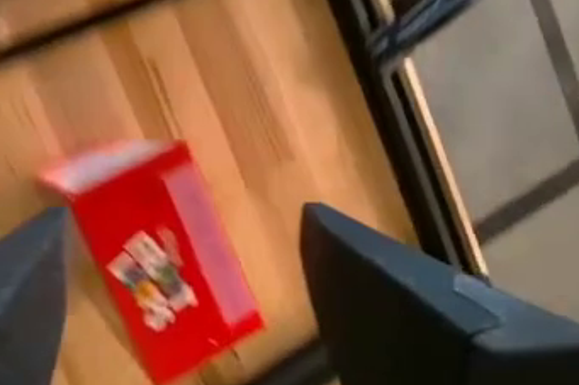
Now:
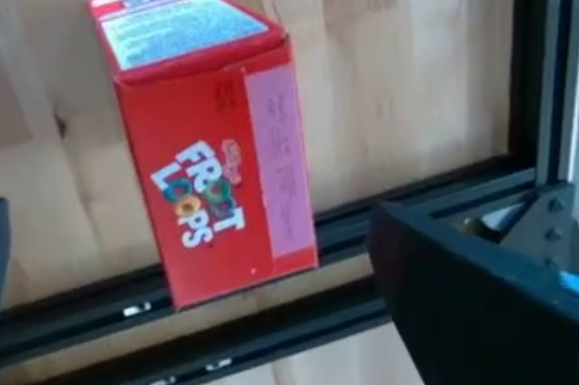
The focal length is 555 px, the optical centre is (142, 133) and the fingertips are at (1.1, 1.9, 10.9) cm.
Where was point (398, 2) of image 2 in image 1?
[295, 155]
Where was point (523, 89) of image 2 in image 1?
[413, 199]
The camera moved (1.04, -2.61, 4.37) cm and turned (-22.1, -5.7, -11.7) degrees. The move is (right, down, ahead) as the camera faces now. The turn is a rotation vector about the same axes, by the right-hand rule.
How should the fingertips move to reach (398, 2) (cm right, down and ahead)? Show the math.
Match in image 1: (295, 155)
Lens distortion: small
Corrected for the turn = (295, 155) rotated by (22.1, 5.7, 11.7) degrees = (381, -28)
Parallax in y = -28 - 2 = -30 px
Pixels from centre = -28 - 133 = -161 px
Depth = (focal length * move down - pixels from centre * move ahead) / parallax = (555 * (-2.61) - (-161) * 4.37) / (-30) = (-1448.55 - (-703.57)) / (-30) = -744.98 / (-30) = 24.8 cm
Right of the camera = (x - centre x) * depth / focal length = (398 - 142) * 24.8 / 555 = 11.4 cm
Down from the camera = (y - centre y) * depth / focal length = (2 - 133) * 24.8 / 555 = -5.9 cm
Offset = (right, down, depth) - fingertips = (11.4, -5.9, 24.8) - (1.1, 1.9, 10.9) = (10.3, -7.8, 13.9) cm
Would the fingertips close on that exact spot? no
